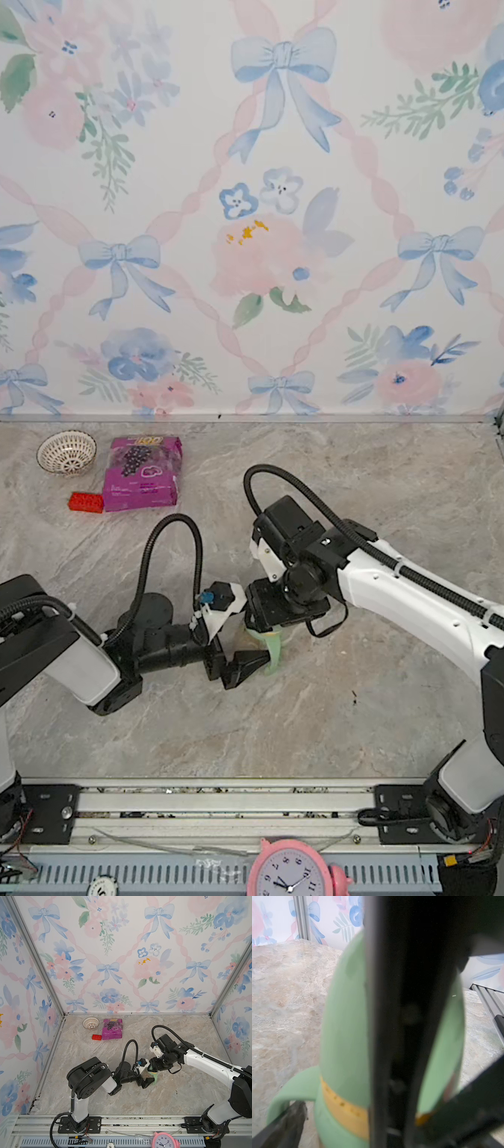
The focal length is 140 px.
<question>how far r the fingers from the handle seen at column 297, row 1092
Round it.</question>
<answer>2 inches</answer>
